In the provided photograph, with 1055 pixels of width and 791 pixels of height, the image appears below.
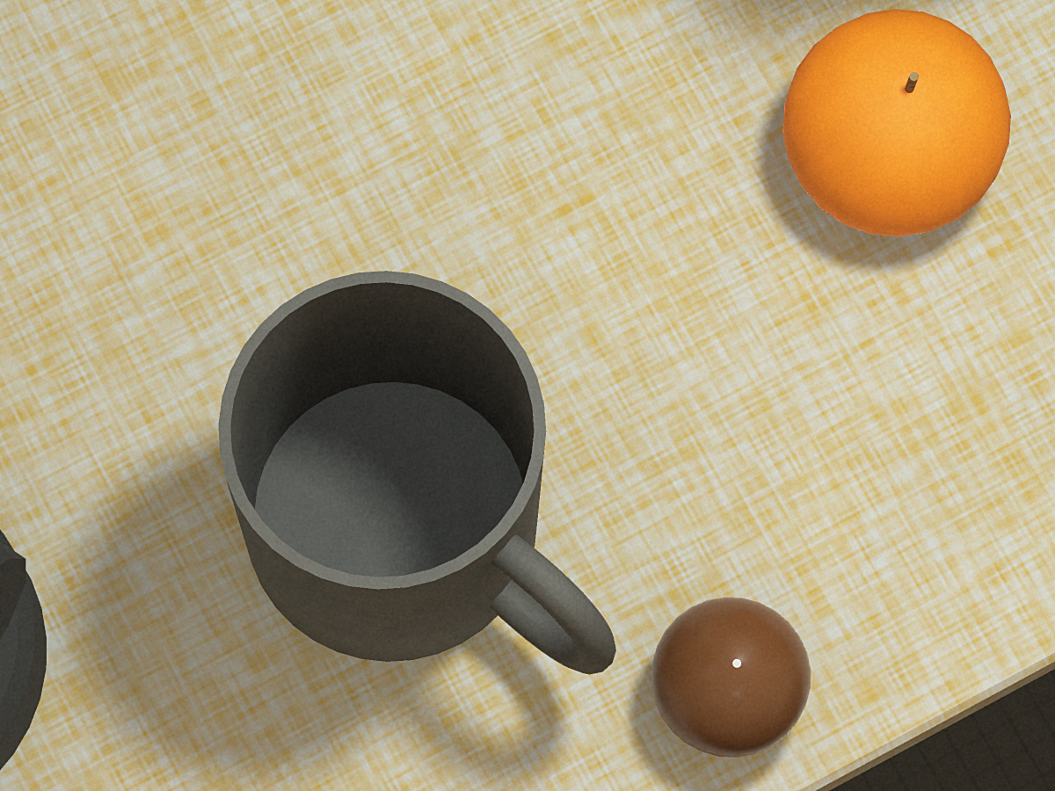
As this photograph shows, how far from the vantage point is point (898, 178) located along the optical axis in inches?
36.70

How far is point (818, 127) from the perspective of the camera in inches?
36.91

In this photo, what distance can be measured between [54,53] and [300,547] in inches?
6.38

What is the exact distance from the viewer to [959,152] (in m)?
0.932

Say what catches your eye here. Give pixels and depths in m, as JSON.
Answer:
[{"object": "mug", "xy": [397, 474], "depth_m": 0.956}]

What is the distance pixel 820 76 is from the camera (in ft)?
3.084

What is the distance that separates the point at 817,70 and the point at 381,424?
15.5 cm

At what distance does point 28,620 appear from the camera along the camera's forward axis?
0.916 meters

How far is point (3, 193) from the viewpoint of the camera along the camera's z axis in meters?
0.978

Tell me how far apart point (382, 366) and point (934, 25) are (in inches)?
6.97

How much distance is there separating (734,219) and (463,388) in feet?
0.316

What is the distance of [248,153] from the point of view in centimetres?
98.3

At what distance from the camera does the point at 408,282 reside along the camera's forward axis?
0.865 m

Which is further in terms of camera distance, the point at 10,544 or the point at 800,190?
the point at 800,190

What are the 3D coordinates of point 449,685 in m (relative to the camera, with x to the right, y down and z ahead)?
(-0.021, 0.080, 0.946)

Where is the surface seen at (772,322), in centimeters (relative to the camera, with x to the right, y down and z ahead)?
(6.9, -2.1, 97.3)
